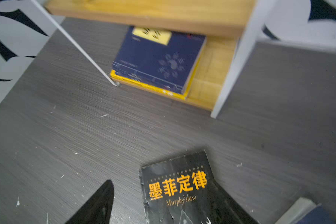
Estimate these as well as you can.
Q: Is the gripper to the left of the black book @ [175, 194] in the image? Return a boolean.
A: true
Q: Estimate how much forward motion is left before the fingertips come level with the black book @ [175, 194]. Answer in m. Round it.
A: 0.09 m
